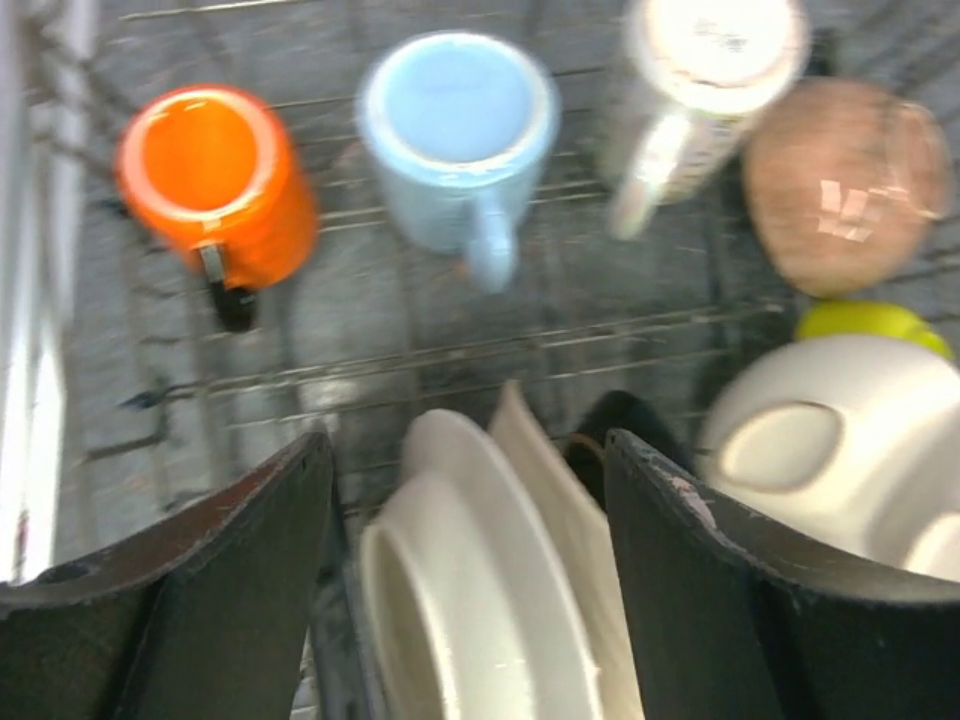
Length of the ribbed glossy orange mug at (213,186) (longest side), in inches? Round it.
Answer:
about 4 in
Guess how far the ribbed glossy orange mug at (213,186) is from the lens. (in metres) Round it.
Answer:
about 0.33 m
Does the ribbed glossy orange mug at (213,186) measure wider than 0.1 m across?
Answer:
no
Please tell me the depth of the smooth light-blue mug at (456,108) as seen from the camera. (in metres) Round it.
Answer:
about 0.33 m
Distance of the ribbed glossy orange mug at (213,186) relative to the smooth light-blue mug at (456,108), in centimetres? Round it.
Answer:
about 13 cm
